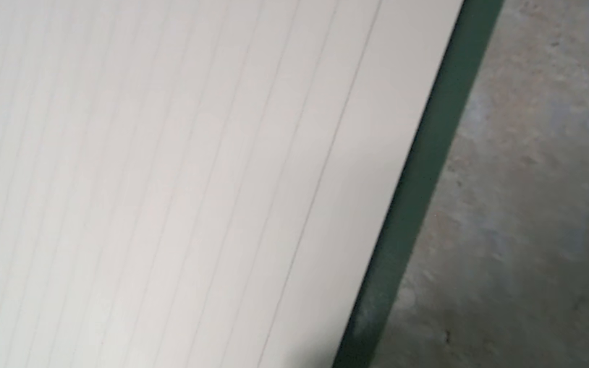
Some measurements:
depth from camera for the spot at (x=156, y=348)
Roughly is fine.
13 cm
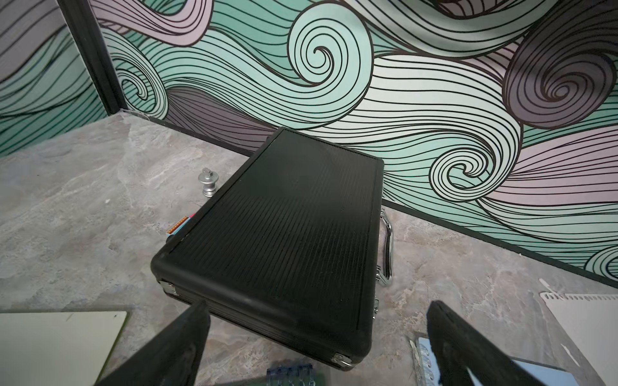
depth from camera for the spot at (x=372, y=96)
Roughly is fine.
34 cm
